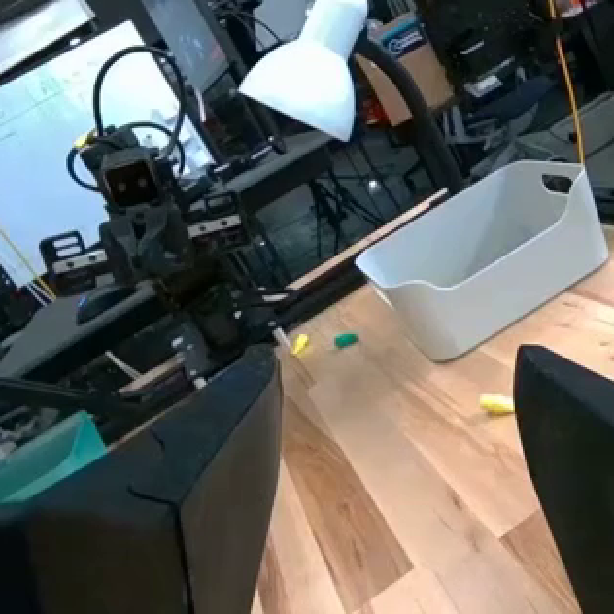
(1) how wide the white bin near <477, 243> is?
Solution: 0.183 metres
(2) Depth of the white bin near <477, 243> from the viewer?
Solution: 0.630 metres
